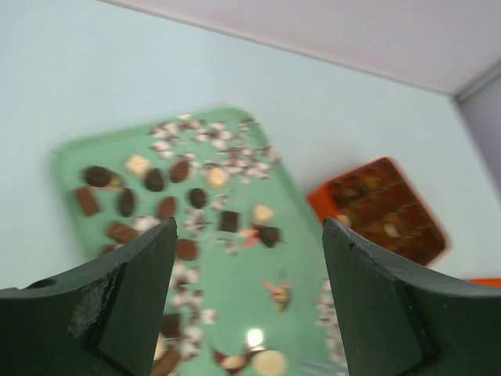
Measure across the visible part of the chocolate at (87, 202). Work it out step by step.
Physical span ≈ 3.6 cm
Edges: (80, 188), (94, 214)
Apparent span = √((94 - 80)² + (214 - 188)²) = 30 px
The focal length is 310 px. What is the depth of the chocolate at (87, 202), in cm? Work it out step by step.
Depth = focal length · physical span / apparent span = 310 · 3.6 / 30 = 37.2 cm
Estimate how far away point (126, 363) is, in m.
0.090
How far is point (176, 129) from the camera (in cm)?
46.3
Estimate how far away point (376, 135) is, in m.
0.644
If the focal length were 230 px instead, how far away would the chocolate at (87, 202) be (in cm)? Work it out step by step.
Depth = focal length · physical span / apparent span = 230 · 3.6 / 30 = 27.6 cm
